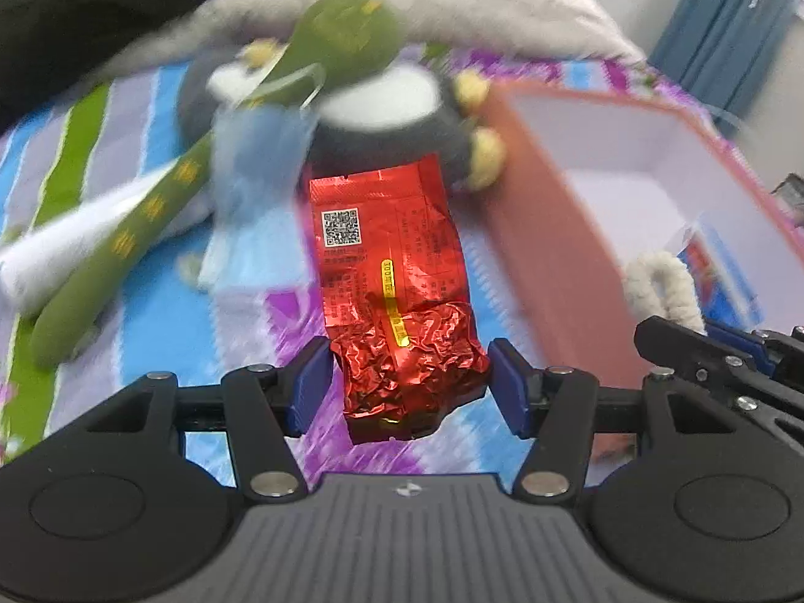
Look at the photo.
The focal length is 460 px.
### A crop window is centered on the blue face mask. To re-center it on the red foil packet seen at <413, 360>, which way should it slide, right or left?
right

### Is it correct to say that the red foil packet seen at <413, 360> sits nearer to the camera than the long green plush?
yes

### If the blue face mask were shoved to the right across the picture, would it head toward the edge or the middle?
the middle

